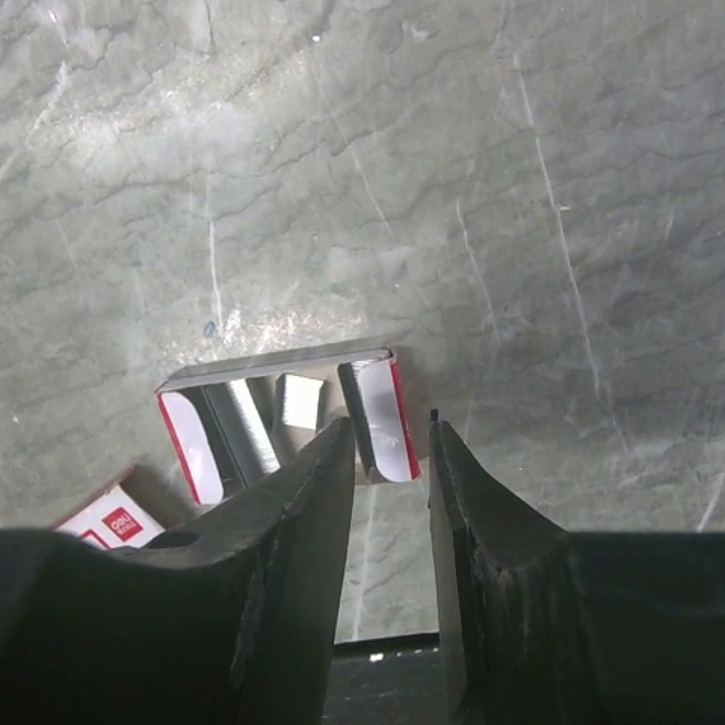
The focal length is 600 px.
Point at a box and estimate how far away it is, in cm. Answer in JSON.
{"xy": [240, 416], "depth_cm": 17.6}
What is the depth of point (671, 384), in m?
0.161
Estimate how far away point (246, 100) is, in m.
0.143
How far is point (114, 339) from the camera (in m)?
0.171
